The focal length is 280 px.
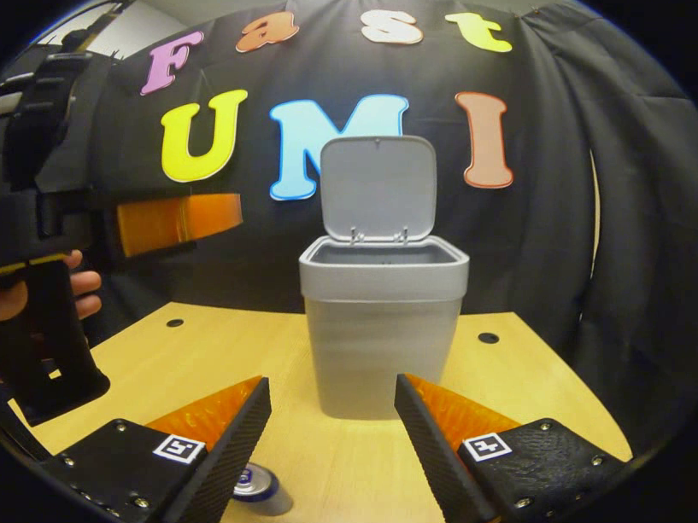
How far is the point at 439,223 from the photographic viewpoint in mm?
655

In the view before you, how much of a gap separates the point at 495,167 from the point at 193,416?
2.540 feet

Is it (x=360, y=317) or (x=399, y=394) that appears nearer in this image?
(x=399, y=394)

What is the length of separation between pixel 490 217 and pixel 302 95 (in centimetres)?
61.7

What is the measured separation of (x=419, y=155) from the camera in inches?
15.52

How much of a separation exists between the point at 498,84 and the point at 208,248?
1012mm

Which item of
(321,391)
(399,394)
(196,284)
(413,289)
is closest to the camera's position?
(399,394)

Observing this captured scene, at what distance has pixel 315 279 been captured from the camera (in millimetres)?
277

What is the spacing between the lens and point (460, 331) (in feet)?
1.977

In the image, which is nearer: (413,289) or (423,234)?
(413,289)

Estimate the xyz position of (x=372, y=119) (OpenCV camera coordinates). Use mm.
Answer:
(63, -392, 574)

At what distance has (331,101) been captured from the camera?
58.2 centimetres

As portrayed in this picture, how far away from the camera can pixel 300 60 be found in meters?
0.561

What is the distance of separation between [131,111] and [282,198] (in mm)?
764

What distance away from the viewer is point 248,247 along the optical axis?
701mm

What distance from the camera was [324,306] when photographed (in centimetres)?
28.4

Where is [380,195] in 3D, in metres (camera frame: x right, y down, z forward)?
(0.052, -0.121, 0.427)

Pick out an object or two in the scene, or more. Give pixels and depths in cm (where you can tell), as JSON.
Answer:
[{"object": "tabletop", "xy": [347, 469], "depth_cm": 23.7}, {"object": "pop can", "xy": [257, 488]}, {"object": "grey desktop bin", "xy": [378, 333], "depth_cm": 28.7}]
